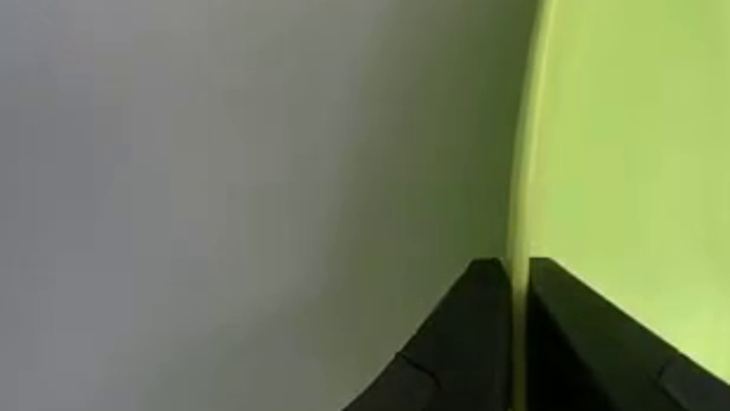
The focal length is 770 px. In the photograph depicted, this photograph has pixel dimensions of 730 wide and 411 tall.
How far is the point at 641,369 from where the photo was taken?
0.07 meters

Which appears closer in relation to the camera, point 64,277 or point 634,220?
point 64,277

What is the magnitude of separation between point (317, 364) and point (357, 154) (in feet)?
0.12

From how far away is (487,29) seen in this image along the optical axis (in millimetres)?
148

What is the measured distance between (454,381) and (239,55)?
0.196ft

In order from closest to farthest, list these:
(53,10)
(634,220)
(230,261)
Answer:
(53,10) < (230,261) < (634,220)

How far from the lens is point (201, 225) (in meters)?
0.11

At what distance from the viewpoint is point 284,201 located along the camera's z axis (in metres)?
0.12

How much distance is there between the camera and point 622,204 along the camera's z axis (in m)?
0.16

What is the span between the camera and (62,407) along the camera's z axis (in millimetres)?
101

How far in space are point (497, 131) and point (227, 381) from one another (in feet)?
0.24

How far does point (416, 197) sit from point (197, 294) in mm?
47

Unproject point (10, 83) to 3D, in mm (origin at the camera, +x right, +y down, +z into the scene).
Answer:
(-39, -14, 89)

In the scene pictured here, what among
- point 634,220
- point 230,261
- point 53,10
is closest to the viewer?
point 53,10

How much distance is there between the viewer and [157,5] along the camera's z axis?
0.324 ft

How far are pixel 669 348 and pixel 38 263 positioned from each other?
0.237 feet

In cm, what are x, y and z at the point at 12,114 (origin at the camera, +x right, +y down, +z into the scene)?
(-3.9, -1.0, 9.0)

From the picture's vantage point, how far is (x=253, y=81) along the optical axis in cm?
11.2

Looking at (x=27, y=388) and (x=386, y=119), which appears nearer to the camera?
(x=27, y=388)

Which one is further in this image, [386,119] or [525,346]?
[386,119]

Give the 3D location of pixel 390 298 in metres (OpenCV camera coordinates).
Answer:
(0.005, 0.017, 0.143)

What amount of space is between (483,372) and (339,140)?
0.204 feet

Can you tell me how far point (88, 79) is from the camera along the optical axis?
0.10 m
